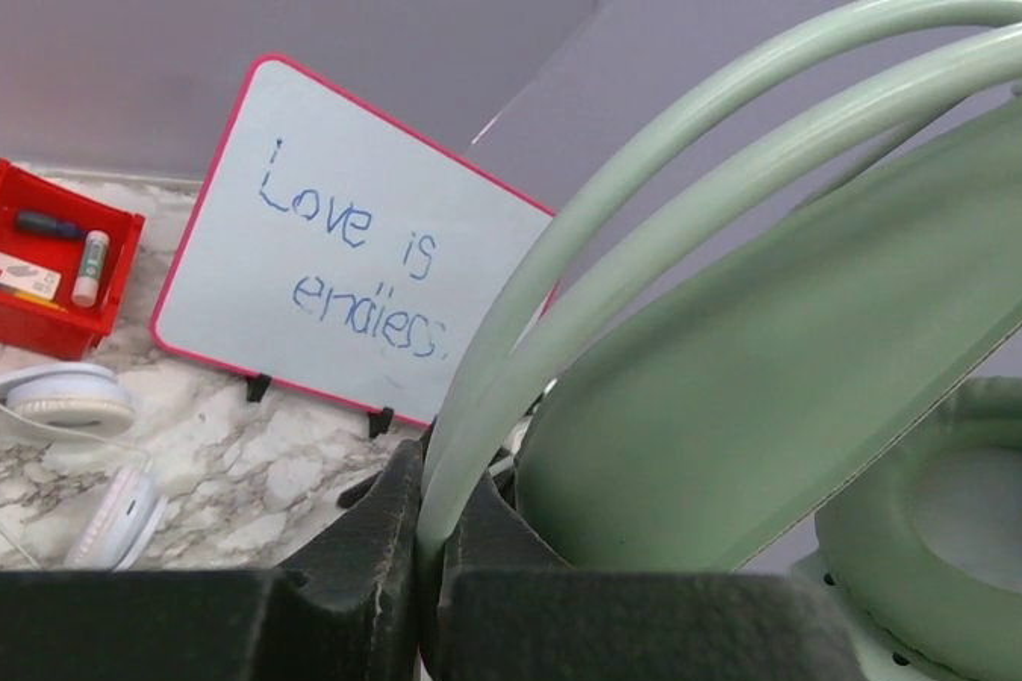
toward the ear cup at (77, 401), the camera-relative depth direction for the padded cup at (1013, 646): farther
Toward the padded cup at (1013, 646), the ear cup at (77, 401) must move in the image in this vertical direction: down.
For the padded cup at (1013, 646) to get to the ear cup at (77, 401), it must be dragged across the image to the left.
